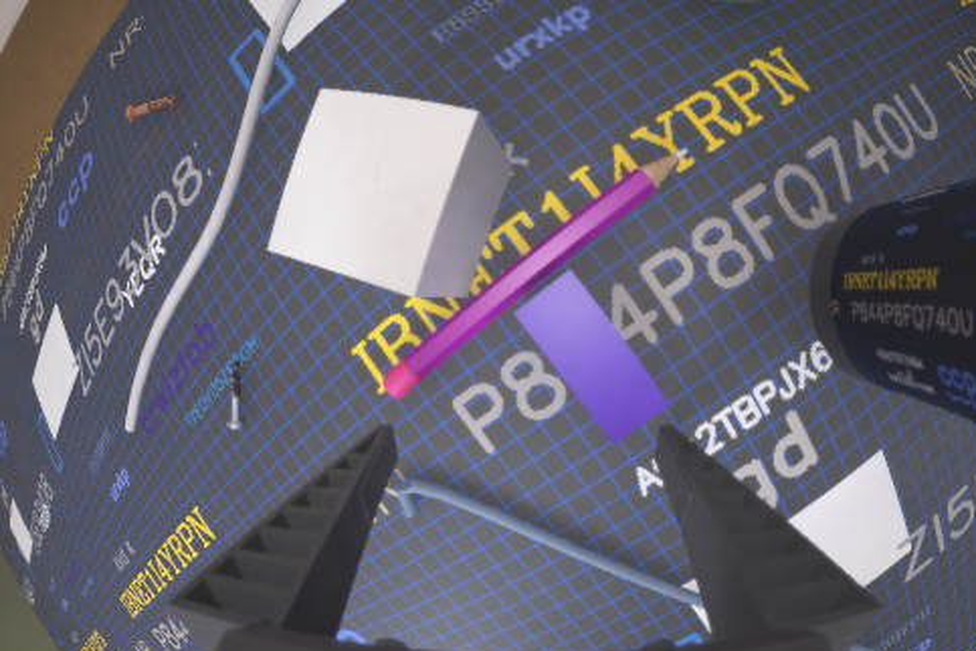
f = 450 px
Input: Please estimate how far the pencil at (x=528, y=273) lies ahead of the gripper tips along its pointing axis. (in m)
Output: 0.017m
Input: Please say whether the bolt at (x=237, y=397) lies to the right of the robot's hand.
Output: no
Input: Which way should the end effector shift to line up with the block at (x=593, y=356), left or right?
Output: right
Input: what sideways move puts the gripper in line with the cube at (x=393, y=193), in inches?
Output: left by 1.2in
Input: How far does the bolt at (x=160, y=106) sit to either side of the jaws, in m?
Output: left by 0.175m
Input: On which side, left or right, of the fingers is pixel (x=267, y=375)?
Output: left
